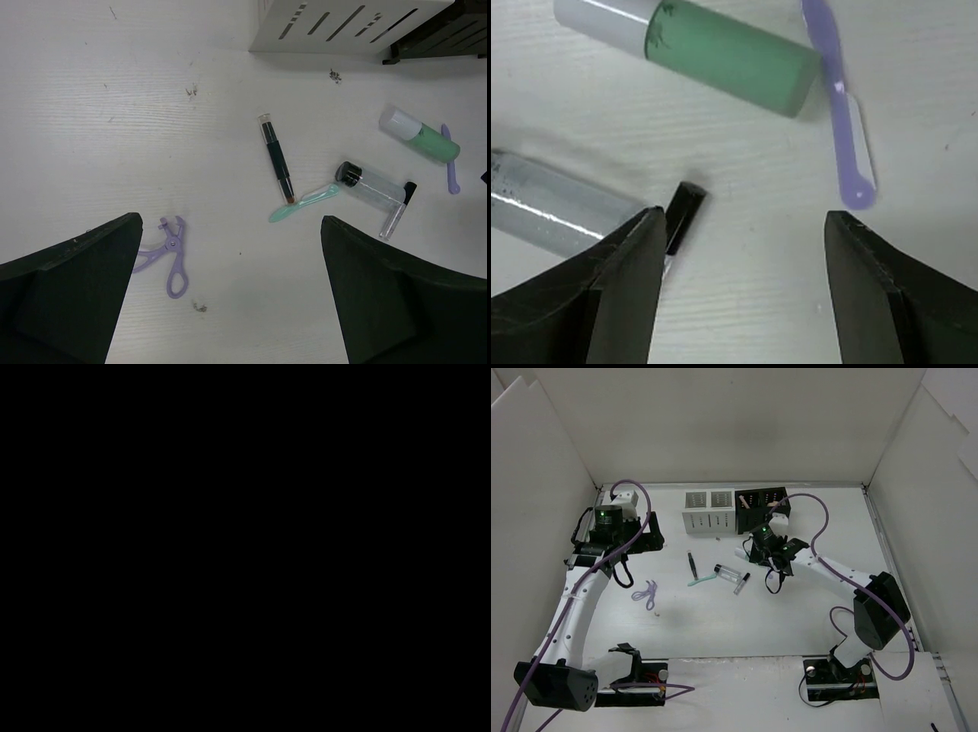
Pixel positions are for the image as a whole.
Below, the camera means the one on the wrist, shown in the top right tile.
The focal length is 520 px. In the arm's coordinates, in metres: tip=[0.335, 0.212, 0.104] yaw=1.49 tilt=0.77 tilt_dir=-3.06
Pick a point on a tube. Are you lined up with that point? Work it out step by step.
Tube: at (709, 54)
Where the gripper would land, going straight down: (777, 174)
Error right in the picture: about -0.024 m
Error up in the picture: about 0.054 m
Picture right, in the arm's axes = (cos(yaw), sin(yaw)) = (cos(1.49), sin(1.49)) = (0.081, 0.997)
Picture up, in the arm's axes = (-sin(yaw), cos(yaw)) = (-0.997, 0.081)
Move = error right * picture right + error up * picture up = -0.024 * (0.081, 0.997) + 0.054 * (-0.997, 0.081) = (-0.056, -0.020) m
Goal = tip + move = (0.335, 0.212) + (-0.056, -0.020) = (0.279, 0.192) m
Distance to move = sqrt((-0.056)^2 + (-0.020)^2) = 0.059 m
Lined up (within 0.02 m)? 0.059 >= 0.02, so no
